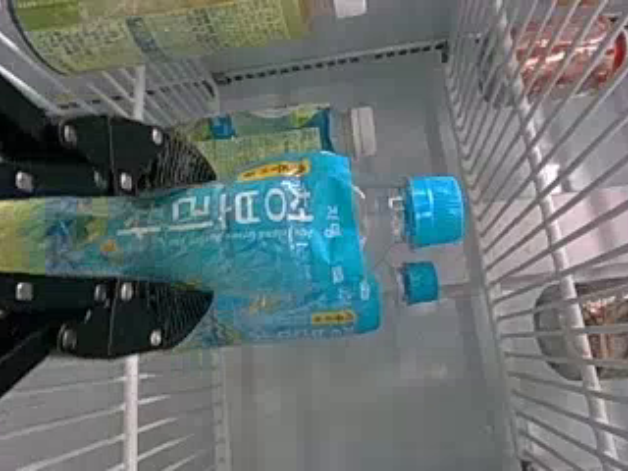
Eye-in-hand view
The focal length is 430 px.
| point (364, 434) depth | 42.7 centimeters |
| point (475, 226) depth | 43.0 centimeters |
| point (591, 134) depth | 47.0 centimeters |
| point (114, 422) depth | 44.2 centimeters |
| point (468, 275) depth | 43.8 centimeters |
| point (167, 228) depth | 16.0 centimeters |
